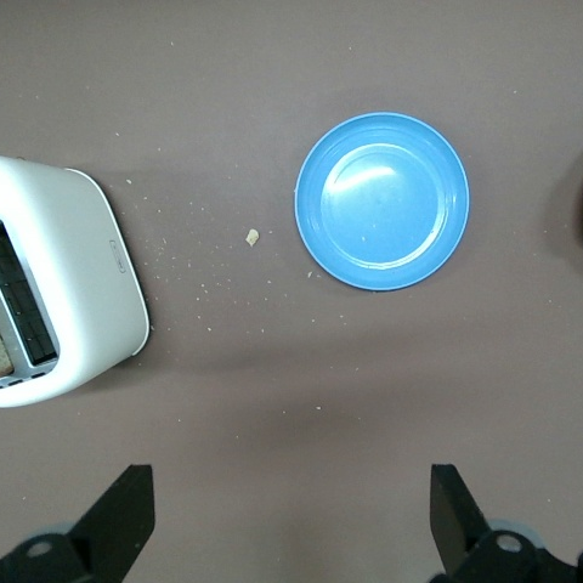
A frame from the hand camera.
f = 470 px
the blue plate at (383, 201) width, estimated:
197 millimetres
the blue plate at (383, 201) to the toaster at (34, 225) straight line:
352 millimetres
